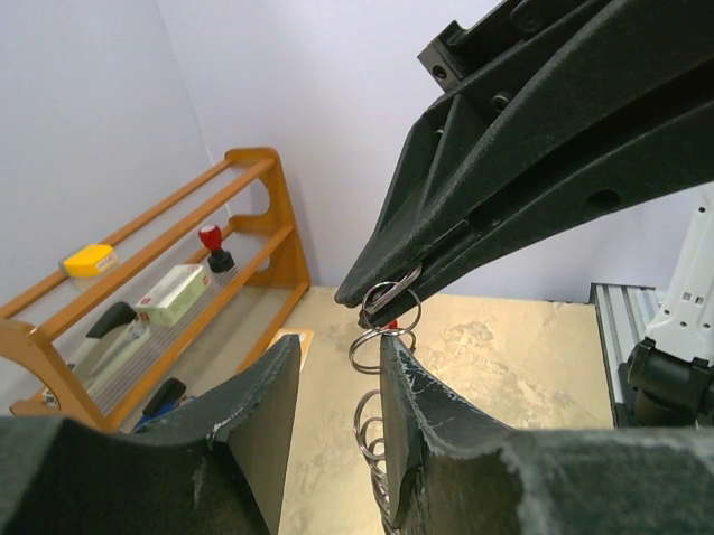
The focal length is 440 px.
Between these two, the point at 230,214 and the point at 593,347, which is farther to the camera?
the point at 230,214

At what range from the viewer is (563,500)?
0.100ft

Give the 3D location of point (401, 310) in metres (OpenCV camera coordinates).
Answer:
(0.014, 0.014, 0.139)

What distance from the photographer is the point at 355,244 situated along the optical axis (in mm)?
899

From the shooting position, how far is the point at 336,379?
0.702 metres

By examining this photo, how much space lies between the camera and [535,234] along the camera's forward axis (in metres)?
0.119

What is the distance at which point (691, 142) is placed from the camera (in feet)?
0.305

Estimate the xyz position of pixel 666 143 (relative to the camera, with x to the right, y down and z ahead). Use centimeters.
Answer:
(6.9, -2.8, 9.5)

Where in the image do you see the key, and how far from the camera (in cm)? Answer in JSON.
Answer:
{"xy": [391, 292], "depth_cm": 13.5}

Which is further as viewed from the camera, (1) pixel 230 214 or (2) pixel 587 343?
(1) pixel 230 214

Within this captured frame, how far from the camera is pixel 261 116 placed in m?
0.810

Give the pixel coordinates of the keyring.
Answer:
(376, 352)

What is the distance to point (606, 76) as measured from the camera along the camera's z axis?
8.9 centimetres

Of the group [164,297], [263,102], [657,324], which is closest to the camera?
[657,324]

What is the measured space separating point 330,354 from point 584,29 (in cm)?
70.2

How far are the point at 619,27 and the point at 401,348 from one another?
3.72 inches

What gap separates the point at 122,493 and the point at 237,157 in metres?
0.804

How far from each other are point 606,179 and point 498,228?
0.029 m

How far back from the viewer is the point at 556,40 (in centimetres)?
11.6
